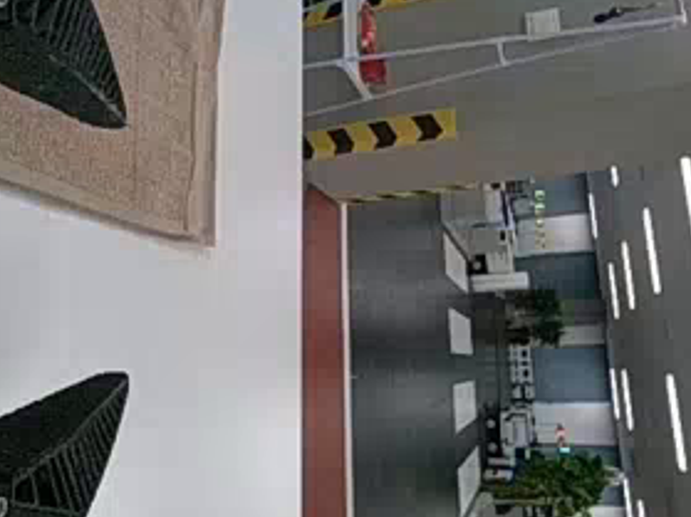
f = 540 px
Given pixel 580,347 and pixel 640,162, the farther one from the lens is pixel 580,347.
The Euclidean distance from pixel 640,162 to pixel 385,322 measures 2.00 m.
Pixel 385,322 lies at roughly 3.94 m from the camera.
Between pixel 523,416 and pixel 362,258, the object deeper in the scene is pixel 523,416.
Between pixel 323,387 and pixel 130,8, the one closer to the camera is pixel 130,8.
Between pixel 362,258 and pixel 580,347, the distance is 11.85 m.
